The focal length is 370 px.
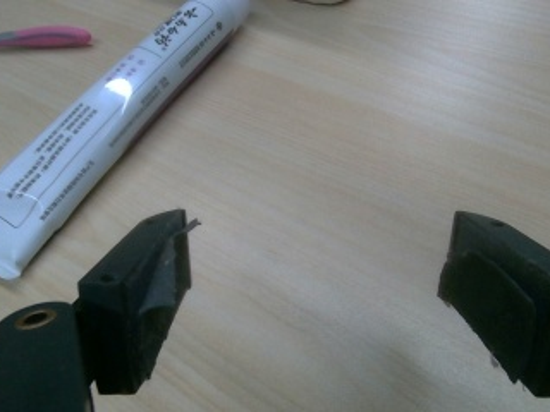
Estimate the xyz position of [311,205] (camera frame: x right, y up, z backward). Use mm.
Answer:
(16, 0, -163)

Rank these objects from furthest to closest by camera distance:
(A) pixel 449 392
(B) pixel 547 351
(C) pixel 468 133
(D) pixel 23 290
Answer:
(C) pixel 468 133 → (D) pixel 23 290 → (A) pixel 449 392 → (B) pixel 547 351

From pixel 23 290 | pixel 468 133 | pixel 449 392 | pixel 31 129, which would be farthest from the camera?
pixel 31 129

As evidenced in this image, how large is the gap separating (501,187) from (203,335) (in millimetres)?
137

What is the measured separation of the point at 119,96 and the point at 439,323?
16.9 cm

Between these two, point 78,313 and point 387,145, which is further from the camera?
point 387,145

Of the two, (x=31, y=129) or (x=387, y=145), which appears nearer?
(x=387, y=145)

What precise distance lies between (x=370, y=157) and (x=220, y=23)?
0.12m

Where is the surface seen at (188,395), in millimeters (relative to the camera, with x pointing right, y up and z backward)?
(-29, -64, -126)

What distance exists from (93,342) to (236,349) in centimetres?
7.4

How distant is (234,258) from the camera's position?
152 mm

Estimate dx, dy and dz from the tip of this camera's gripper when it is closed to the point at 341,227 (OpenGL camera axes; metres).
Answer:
(0.016, -0.003, -0.044)

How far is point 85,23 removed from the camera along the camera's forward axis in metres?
0.26

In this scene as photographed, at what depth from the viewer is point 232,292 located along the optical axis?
14.5 centimetres

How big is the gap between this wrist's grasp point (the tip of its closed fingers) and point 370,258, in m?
0.05

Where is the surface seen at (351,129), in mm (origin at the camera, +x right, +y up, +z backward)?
(38, 38, -185)

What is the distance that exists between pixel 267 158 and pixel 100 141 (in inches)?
3.01

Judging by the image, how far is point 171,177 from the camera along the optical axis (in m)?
0.18

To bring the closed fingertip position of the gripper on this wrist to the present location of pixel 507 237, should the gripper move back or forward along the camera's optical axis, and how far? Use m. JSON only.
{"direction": "back", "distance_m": 0.036}

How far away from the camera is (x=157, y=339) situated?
0.08 m

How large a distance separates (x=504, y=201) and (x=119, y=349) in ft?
0.51

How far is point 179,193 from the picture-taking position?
0.568 ft

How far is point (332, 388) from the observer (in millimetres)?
123

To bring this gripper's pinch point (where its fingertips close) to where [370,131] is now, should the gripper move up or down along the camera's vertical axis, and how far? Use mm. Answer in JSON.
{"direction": "up", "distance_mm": 43}

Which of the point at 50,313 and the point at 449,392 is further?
the point at 449,392

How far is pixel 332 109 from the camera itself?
7.64 inches

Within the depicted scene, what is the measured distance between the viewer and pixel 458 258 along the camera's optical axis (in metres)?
0.09
